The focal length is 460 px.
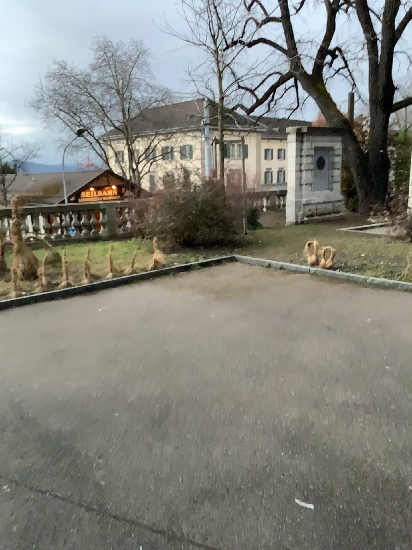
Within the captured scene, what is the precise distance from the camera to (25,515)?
2117 millimetres

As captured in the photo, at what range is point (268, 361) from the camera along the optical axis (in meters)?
3.78

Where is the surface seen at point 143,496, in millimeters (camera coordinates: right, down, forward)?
(-298, 1104, 2221)

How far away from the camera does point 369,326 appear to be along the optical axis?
4.46 meters

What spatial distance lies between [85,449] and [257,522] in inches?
43.3

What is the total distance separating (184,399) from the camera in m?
3.18

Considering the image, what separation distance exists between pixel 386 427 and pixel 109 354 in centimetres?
234

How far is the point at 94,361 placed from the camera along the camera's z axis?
391 cm

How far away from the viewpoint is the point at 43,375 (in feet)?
12.0

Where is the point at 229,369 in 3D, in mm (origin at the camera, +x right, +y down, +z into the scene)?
(196, 802, 3646)

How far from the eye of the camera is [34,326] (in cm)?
489

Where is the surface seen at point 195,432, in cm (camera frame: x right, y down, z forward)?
(-6, 99, 277)

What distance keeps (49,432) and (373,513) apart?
1885 millimetres

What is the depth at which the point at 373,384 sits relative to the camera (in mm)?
3283

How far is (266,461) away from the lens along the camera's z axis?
2453mm

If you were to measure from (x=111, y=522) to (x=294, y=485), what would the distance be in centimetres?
89
